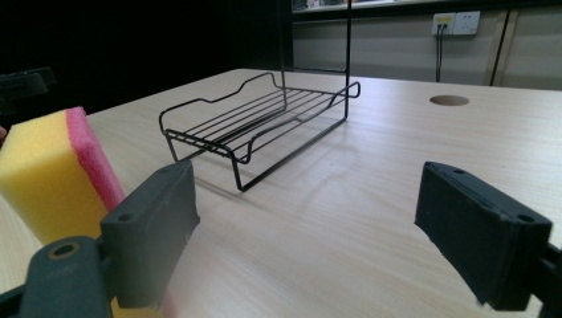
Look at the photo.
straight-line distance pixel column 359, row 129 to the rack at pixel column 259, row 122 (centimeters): 13.7
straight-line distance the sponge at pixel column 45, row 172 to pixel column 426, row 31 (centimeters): 149.4
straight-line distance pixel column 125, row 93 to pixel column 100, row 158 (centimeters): 98.5
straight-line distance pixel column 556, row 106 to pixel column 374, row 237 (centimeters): 32.6
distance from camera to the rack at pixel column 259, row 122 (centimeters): 40.4
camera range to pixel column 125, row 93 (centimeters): 96.5
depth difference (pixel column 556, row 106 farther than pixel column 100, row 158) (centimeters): 22.8
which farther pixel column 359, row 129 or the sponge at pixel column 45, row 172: pixel column 359, row 129
